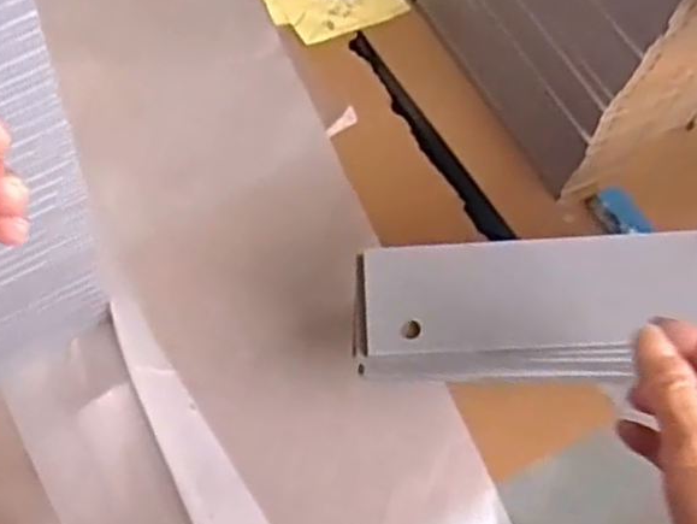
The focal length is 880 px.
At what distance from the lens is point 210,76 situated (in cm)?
88.9

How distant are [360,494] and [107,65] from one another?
483 mm

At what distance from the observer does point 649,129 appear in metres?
0.829

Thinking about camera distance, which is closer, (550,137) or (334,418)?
(334,418)

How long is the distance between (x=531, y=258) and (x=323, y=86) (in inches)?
13.20

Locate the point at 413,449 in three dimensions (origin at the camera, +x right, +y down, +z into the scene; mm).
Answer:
(53, 159, 739)

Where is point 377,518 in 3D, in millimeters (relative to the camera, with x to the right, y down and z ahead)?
(23, 213, 718)

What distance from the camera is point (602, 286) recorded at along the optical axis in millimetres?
637

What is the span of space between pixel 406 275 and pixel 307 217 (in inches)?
8.10

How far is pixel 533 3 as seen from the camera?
79.5cm

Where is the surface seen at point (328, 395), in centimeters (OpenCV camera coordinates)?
(-1.9, 11.6, 75.0)

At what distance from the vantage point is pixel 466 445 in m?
0.738

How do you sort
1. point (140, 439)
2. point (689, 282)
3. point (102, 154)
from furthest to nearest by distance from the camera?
1. point (102, 154)
2. point (140, 439)
3. point (689, 282)

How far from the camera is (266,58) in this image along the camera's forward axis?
35.56 inches

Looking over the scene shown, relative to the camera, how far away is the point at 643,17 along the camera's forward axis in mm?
694

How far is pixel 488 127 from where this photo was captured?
90.4 centimetres

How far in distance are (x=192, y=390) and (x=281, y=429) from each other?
8.2 centimetres

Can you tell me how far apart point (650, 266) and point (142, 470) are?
408mm

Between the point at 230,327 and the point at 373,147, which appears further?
the point at 373,147

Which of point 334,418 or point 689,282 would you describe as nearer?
point 689,282

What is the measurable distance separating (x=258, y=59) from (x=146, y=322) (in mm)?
309

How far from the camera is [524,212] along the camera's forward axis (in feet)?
2.824

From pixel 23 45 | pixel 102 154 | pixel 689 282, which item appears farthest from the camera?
pixel 102 154
